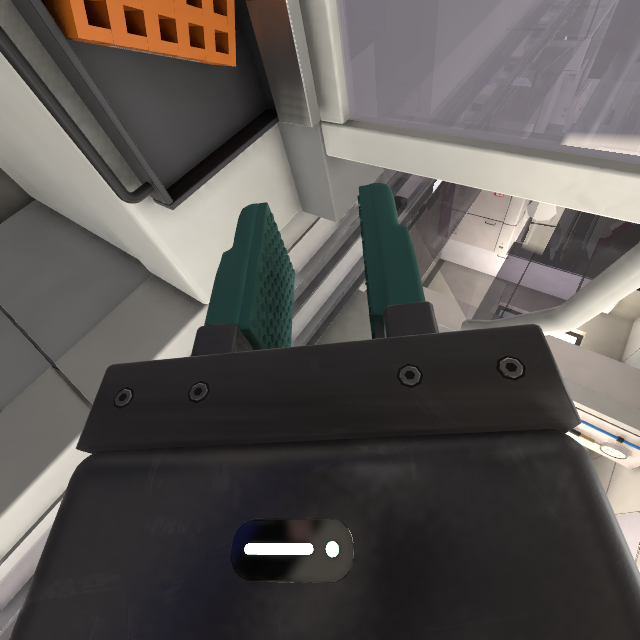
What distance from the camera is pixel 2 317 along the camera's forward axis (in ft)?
2.172

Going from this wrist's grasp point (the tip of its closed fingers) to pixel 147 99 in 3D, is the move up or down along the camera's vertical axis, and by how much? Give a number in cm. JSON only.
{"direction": "up", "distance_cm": 19.9}

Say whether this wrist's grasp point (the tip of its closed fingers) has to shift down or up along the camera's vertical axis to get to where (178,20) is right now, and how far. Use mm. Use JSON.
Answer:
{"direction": "up", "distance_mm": 241}

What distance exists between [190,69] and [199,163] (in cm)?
9.7

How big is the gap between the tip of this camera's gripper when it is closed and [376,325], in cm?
5.6

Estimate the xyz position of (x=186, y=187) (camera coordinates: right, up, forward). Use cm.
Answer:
(-16.0, 15.9, 39.9)

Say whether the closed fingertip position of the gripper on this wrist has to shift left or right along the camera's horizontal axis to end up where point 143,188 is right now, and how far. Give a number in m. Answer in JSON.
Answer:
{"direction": "left", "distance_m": 0.194}

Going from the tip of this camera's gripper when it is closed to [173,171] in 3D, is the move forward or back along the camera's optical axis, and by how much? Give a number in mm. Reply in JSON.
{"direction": "forward", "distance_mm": 274}

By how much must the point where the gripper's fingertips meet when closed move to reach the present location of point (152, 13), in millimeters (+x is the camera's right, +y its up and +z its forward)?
(-145, 231, 158)

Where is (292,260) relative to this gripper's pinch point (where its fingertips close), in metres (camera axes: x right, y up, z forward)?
(-0.059, 0.093, 0.571)

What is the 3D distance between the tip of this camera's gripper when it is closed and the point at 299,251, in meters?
0.591

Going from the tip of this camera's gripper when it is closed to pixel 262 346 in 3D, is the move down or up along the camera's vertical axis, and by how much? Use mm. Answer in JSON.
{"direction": "down", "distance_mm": 40}

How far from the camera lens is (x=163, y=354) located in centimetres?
53.5

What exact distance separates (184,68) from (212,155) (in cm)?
9.1

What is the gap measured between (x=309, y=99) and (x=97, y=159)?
0.250 m

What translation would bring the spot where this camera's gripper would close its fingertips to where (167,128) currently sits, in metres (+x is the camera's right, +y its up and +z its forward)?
(-0.173, 0.184, 0.249)

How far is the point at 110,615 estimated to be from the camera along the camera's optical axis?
5.0 centimetres

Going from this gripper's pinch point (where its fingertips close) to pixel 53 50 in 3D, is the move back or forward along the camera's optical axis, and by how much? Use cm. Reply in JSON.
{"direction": "forward", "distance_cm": 14.5}

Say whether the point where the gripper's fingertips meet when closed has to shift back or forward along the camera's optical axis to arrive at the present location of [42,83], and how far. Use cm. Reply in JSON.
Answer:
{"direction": "forward", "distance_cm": 14.1}

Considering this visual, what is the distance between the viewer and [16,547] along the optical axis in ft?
1.508
